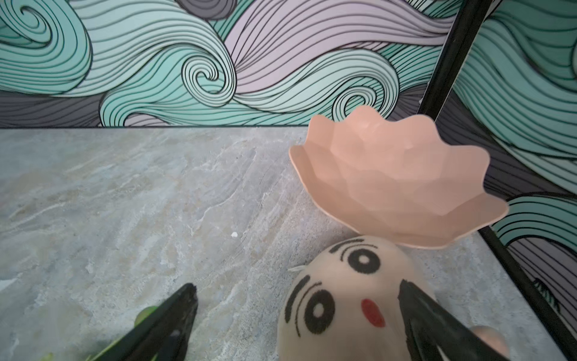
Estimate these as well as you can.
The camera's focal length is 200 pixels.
By how much, and which way, is the peach-pink shell-shaped fruit bowl at pixel 395,183 off to the side of the gripper?
About 16.3 centimeters to the right.
How far is the peach-pink shell-shaped fruit bowl at pixel 395,183 beyond where the jaws currently end, along the gripper axis?
I'd say 23.1 centimeters.
